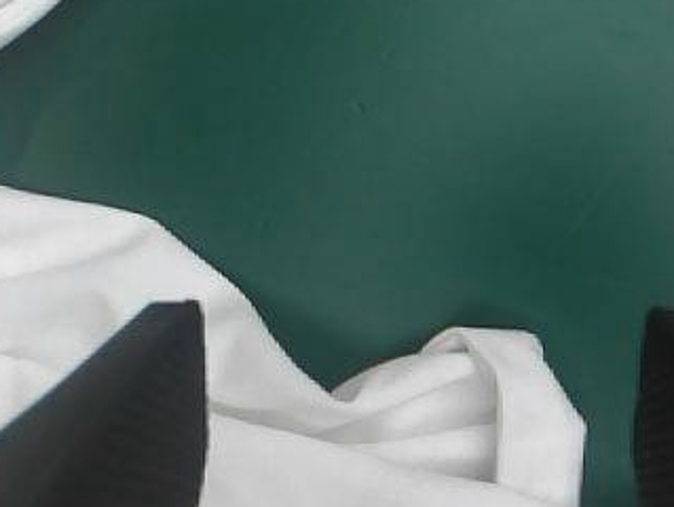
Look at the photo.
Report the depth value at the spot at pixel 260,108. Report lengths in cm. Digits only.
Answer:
28.4
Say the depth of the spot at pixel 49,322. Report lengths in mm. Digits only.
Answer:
301
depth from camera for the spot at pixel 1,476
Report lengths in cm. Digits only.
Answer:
8.7
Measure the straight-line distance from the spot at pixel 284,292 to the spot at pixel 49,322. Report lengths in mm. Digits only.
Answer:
67
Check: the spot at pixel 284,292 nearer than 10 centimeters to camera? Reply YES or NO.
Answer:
NO.
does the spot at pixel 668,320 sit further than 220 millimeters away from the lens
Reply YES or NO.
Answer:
NO.
